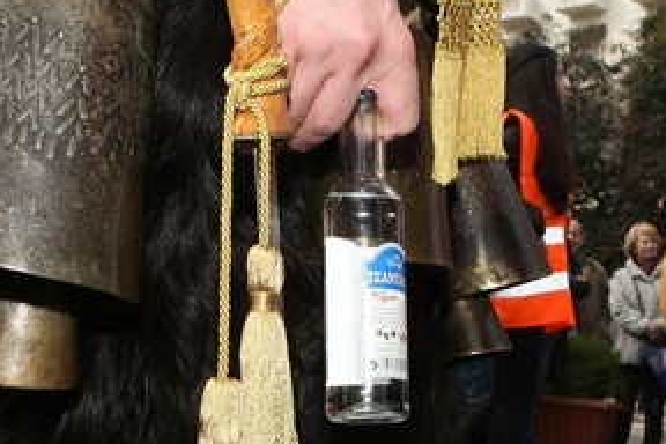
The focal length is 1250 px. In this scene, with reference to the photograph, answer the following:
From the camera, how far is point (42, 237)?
3.37 ft

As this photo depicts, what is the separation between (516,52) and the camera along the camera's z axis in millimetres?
5268

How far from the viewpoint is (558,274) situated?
508cm

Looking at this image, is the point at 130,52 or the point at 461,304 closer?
the point at 130,52

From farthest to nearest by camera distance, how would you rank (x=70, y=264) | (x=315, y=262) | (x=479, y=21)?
(x=479, y=21) → (x=315, y=262) → (x=70, y=264)

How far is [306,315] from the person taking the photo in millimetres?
1289

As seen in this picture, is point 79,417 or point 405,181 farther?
point 405,181

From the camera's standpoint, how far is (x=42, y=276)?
1019 millimetres

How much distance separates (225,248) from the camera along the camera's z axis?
3.64 ft

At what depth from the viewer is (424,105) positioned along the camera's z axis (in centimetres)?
145

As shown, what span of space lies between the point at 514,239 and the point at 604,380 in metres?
8.25

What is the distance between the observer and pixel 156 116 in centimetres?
119

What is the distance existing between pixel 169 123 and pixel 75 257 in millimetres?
209

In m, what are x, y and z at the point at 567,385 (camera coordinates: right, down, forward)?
(1.73, 1.20, 9.11)

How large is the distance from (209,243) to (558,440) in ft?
23.9

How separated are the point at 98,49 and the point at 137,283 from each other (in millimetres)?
205

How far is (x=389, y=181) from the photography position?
1386 millimetres

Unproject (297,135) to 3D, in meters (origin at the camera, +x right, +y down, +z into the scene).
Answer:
(-0.03, -0.08, 1.18)

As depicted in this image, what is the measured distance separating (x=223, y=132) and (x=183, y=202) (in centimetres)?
9

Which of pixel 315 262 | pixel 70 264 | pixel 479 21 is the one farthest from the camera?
pixel 479 21

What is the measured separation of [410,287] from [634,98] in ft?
83.3

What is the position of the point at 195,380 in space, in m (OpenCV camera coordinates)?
(-0.13, 0.15, 1.18)

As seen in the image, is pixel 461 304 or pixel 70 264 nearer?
pixel 70 264
